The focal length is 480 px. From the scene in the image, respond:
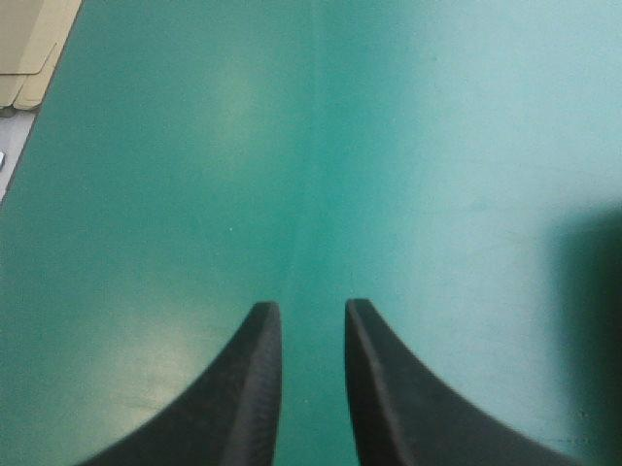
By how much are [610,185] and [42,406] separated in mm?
342

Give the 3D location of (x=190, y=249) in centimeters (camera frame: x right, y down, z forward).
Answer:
(-7.0, 2.5, 29.1)

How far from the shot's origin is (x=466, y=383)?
0.251m

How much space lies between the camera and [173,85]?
0.331 metres

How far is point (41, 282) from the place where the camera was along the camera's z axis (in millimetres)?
294

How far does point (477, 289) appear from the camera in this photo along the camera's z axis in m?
0.265

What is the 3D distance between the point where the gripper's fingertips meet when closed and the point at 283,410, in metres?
0.157

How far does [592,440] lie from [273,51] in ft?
0.953

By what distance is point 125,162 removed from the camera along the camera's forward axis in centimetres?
31.5

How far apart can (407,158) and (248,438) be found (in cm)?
24.5

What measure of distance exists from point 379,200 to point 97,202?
0.177m

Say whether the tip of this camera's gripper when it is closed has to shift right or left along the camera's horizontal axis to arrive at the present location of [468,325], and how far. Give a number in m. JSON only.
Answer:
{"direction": "right", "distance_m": 0.085}

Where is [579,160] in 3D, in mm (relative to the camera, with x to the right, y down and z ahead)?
(158, -28, 282)

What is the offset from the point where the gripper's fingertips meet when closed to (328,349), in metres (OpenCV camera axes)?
(0.010, 0.046, 0.144)

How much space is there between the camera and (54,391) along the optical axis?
27.2 centimetres

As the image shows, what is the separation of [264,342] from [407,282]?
0.189 metres

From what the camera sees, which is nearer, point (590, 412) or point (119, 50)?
point (590, 412)

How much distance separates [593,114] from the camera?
0.291 meters

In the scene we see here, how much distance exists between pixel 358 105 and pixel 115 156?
16.2 cm

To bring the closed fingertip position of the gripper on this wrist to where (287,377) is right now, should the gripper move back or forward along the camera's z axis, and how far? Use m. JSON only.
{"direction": "forward", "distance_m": 0.142}

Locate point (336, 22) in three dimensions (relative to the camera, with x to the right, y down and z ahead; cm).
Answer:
(2.0, -12.9, 33.4)

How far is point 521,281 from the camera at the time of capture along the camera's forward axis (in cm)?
26.4

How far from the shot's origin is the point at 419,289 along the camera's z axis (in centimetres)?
26.9
